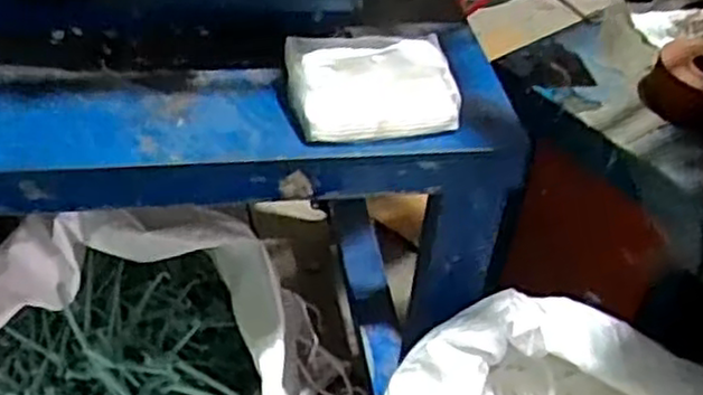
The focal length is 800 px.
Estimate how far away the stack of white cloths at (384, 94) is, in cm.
61.3
